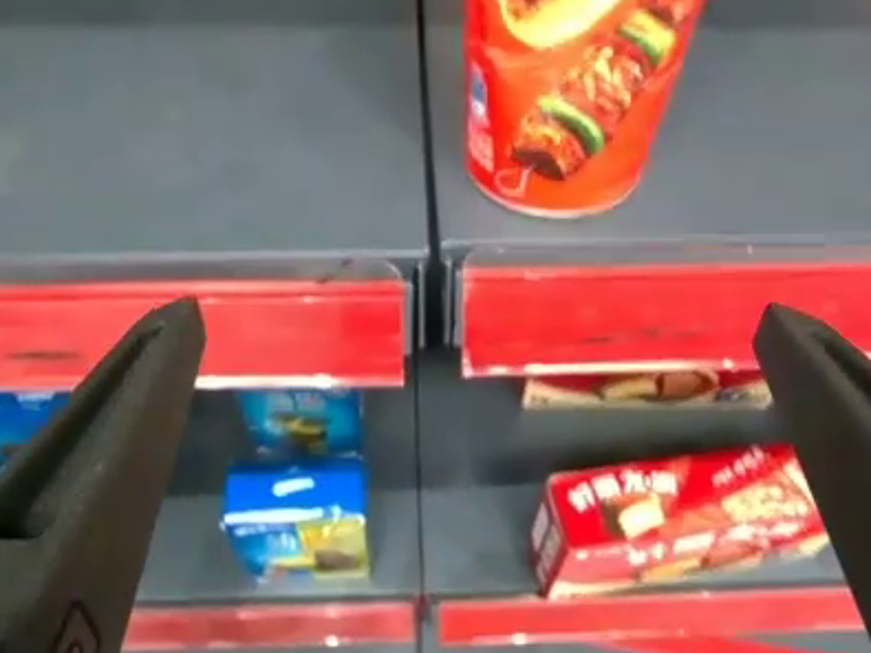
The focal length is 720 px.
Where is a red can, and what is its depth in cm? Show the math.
Pixel: (581, 71)
Opposite edges: (470, 82), (673, 82)
Size in pixels = 673 - 470 = 203 px
Physical size ~ 6.0 cm
Distance from the camera = focal length * physical size / size in pixels = 720 * 6.0 / 203 = 21.3 cm
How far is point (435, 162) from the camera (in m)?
0.262
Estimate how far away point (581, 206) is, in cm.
24.1
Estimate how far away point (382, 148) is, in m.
0.268
